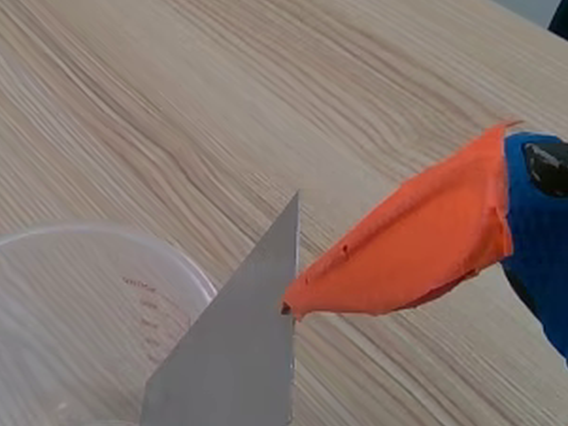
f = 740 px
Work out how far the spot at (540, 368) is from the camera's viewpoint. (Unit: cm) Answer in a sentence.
The distance from the camera to the spot at (540, 368) is 28.5 centimeters.
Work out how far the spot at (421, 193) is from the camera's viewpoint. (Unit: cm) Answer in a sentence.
The distance from the camera to the spot at (421, 193) is 9.5 centimeters.
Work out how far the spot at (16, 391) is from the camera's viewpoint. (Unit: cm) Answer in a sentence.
The distance from the camera to the spot at (16, 391) is 23.7 centimeters.
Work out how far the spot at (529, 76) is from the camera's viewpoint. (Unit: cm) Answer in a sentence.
The distance from the camera to the spot at (529, 76) is 38.9 centimeters.
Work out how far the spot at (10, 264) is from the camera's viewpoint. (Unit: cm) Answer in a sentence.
The distance from the camera to the spot at (10, 264) is 21.4 centimeters.
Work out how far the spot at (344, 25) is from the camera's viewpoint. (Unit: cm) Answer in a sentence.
The distance from the camera to the spot at (344, 25) is 41.8 centimeters.
